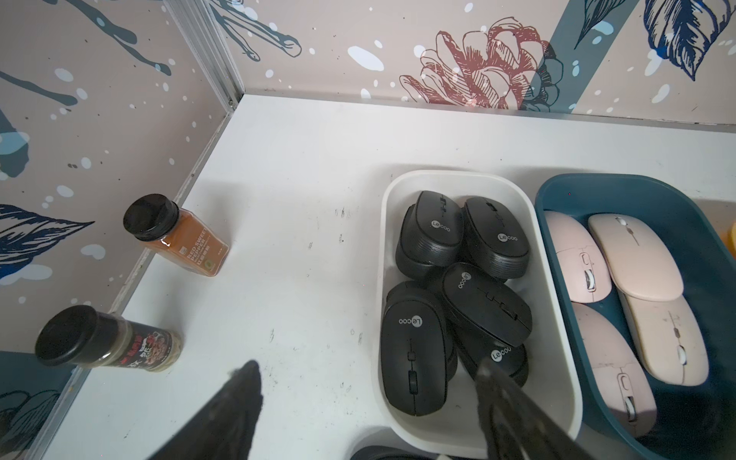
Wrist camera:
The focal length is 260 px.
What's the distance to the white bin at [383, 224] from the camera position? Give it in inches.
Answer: 10.7 inches
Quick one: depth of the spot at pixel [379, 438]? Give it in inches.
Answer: 9.6 inches
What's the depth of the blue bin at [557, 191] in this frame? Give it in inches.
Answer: 11.9 inches
